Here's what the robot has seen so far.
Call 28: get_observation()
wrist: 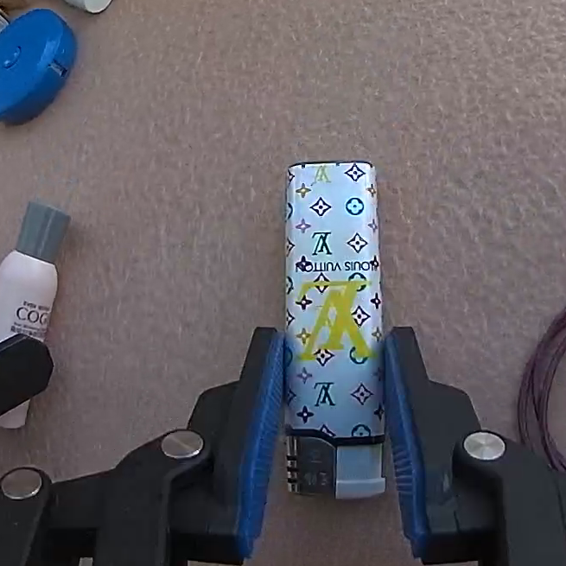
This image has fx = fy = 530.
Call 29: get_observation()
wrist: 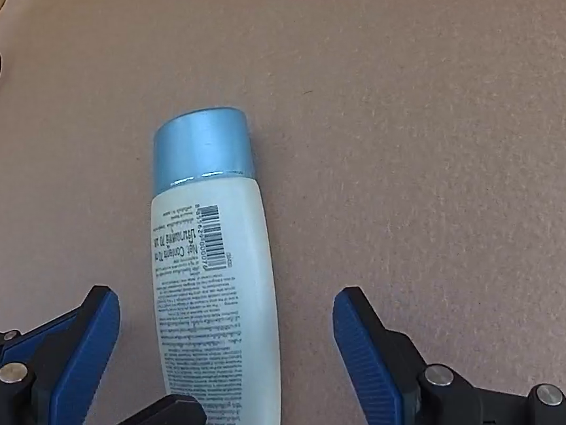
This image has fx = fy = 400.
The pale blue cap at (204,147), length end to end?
Roughly 3.9 centimeters
